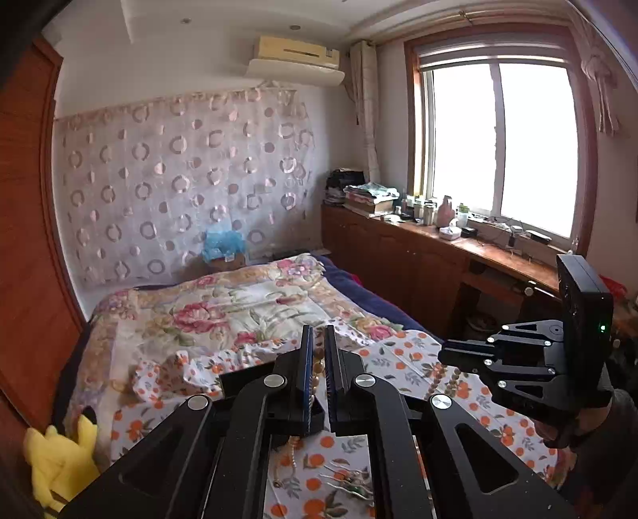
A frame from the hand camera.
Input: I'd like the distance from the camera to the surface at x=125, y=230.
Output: Its depth is about 149.2 cm.
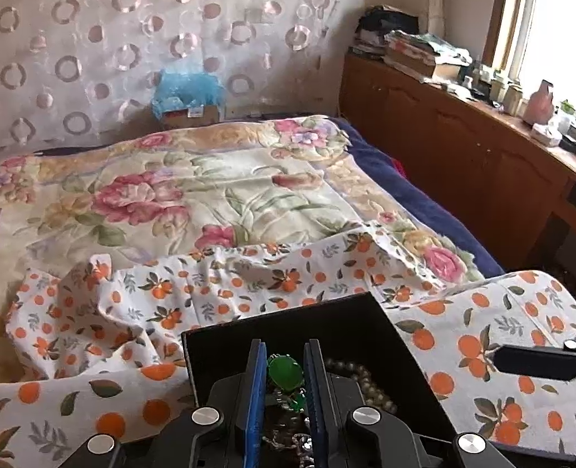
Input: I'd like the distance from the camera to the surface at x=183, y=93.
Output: Its depth is about 166.2 cm.
